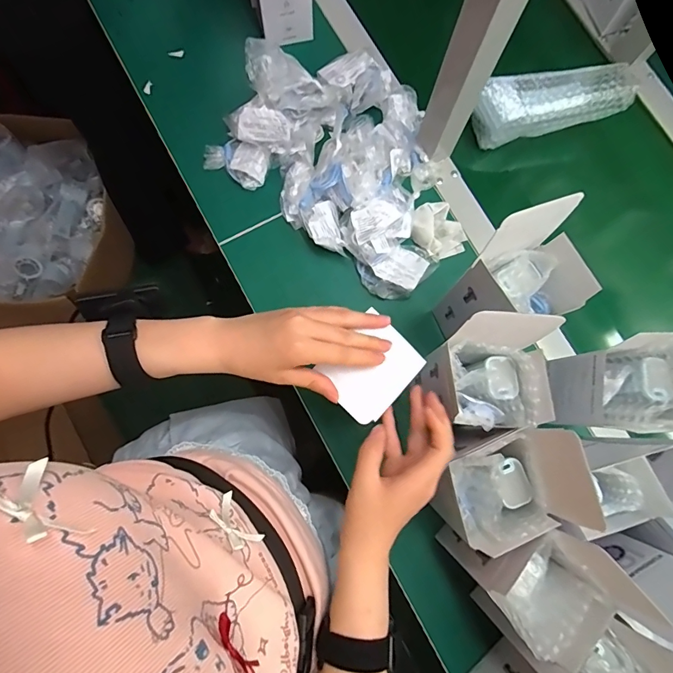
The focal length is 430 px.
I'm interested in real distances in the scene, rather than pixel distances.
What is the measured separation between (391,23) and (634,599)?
155.5 cm

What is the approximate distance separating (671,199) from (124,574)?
0.930 metres

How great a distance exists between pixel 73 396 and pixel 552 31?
90.3cm

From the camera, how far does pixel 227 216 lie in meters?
0.573

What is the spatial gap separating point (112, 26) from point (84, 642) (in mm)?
782

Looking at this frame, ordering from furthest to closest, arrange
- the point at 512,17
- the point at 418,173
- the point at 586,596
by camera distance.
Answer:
the point at 418,173 > the point at 512,17 > the point at 586,596

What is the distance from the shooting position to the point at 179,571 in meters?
0.224

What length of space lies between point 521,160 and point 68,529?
2.330ft

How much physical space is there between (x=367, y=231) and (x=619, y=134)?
53.2cm

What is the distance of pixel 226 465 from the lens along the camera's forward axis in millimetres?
370

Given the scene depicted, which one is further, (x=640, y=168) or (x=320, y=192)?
(x=640, y=168)

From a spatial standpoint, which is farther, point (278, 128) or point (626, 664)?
point (278, 128)

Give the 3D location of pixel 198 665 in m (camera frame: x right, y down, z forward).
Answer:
(-0.062, 0.148, 0.192)

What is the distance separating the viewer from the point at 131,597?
18.9cm

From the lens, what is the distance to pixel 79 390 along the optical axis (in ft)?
1.131

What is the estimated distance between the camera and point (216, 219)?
57.3 centimetres

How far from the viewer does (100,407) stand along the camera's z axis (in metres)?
0.464

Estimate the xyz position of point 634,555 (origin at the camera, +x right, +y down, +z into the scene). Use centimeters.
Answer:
(26.9, 19.7, 38.4)

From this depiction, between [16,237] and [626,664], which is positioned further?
[16,237]

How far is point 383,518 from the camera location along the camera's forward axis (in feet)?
1.094

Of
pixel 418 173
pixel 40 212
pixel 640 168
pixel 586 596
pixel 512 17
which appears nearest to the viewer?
pixel 586 596

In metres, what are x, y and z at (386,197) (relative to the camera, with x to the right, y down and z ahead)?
(0.065, -0.180, 0.551)

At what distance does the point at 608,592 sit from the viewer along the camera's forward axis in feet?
1.033
